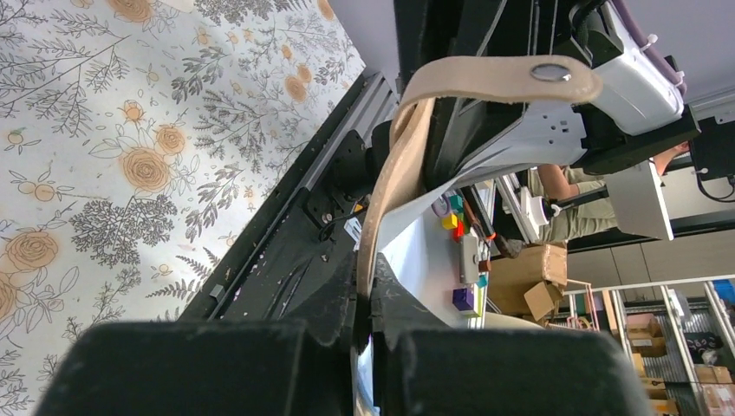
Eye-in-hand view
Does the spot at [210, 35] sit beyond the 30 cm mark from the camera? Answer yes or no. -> Yes.
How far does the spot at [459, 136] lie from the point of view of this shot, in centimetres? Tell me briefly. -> The spot at [459, 136] sits 15.8 cm from the camera.
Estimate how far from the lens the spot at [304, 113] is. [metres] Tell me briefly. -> Measured from the camera, the spot at [304, 113] is 0.536 m away.
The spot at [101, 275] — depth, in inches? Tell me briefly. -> The z-distance from the camera to the spot at [101, 275] is 11.3 in.
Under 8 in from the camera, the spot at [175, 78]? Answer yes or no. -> No.
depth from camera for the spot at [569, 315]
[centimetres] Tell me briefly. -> Looking through the camera, the spot at [569, 315] is about 400.2 cm away.
